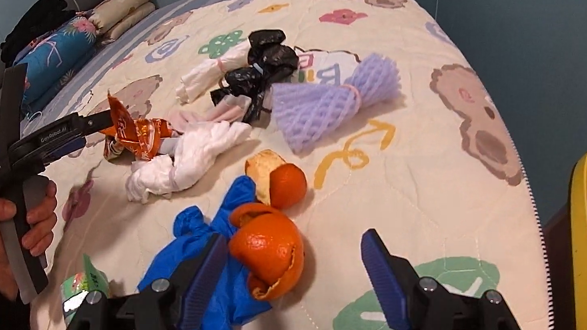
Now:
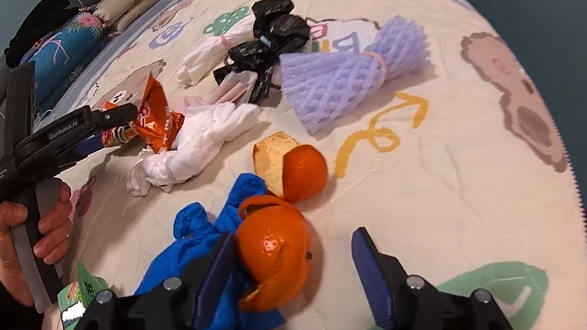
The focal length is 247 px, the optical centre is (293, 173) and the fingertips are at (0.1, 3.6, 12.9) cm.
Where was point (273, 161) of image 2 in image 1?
[261, 174]
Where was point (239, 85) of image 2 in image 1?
[237, 108]
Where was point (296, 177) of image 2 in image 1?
[281, 189]
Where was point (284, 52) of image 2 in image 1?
[275, 80]
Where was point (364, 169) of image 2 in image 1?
[338, 183]
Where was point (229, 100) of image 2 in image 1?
[226, 120]
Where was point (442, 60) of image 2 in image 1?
[412, 91]
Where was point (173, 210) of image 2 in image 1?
[173, 213]
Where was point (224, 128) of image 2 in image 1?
[222, 144]
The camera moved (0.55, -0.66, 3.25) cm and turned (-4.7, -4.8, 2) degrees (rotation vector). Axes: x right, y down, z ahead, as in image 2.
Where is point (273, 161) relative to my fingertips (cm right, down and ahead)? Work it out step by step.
Match in image 1: (261, 174)
Lens distortion: too large to triangulate
Estimated depth ≈ 15.2 cm
Right of the camera = (x - centre x) · depth / focal length = (273 - 293) · 15.2 / 247 = -1.2 cm
Down from the camera = (y - centre y) · depth / focal length = (161 - 173) · 15.2 / 247 = -0.7 cm
Offset = (right, down, depth) - fingertips = (-1.2, -0.7, 15.2) - (0.1, 3.6, 12.9) = (-1.3, -4.3, 2.3) cm
Between the fingers? no
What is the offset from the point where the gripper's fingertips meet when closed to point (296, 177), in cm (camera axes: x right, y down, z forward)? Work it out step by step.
Match in image 1: (281, 189)
Lens distortion: small
With the camera's turn undone = (281, 189) rotated by (4.7, 4.8, -2) degrees = (302, 169)
Shift in y = 169 - 177 = -8 px, too small to triangulate
Estimated depth ≈ 13.0 cm
Right of the camera = (x - centre x) · depth / focal length = (296 - 293) · 13.0 / 247 = 0.2 cm
Down from the camera = (y - centre y) · depth / focal length = (177 - 173) · 13.0 / 247 = 0.2 cm
Offset = (right, down, depth) - fingertips = (0.2, 0.2, 13.0) - (0.1, 3.6, 12.9) = (0.1, -3.4, 0.1) cm
Between the fingers? no
